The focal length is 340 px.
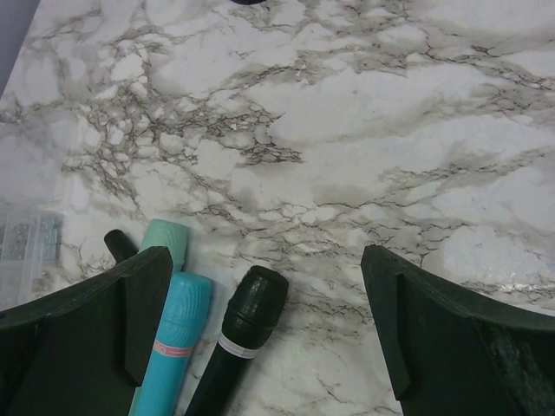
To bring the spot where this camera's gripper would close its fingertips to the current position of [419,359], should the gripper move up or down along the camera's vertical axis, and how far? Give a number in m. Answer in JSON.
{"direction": "down", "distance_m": 0.021}

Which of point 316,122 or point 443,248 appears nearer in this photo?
point 443,248

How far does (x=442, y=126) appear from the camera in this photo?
0.939ft

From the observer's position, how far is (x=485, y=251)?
10.10 inches

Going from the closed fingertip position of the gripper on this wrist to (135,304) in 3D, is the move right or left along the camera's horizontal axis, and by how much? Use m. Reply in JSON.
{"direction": "left", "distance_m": 0.042}

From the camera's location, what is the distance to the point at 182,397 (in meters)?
0.325

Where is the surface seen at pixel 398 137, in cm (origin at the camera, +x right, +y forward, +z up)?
(10.4, 29.8, 6.4)

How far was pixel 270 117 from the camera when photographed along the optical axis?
352 millimetres

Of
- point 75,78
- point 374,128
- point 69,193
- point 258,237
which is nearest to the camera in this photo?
point 374,128

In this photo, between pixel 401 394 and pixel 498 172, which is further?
pixel 498 172

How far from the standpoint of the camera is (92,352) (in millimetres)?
86

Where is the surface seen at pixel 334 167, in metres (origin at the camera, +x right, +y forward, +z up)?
(0.050, 0.315, 0.039)

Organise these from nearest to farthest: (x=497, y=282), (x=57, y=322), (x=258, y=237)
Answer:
(x=57, y=322) → (x=497, y=282) → (x=258, y=237)

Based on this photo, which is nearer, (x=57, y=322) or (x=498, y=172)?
(x=57, y=322)

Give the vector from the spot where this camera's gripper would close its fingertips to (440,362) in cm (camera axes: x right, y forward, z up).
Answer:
(4.4, -6.9, -1.7)

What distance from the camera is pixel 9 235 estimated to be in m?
0.445

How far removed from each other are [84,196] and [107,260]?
0.320 ft

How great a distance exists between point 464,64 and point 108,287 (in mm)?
320

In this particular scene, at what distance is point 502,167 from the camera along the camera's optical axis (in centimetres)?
26.3

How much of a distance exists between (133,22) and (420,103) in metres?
0.401

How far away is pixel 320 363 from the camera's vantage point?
0.285m

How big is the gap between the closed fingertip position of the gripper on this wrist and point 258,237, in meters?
0.181

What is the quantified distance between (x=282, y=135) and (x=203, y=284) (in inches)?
6.42

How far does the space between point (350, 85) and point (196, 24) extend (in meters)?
0.225

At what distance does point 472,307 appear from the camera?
0.079 metres

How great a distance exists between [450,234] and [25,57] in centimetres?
67.4

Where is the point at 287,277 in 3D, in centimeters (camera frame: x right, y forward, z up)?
(0.7, 31.0, -6.2)
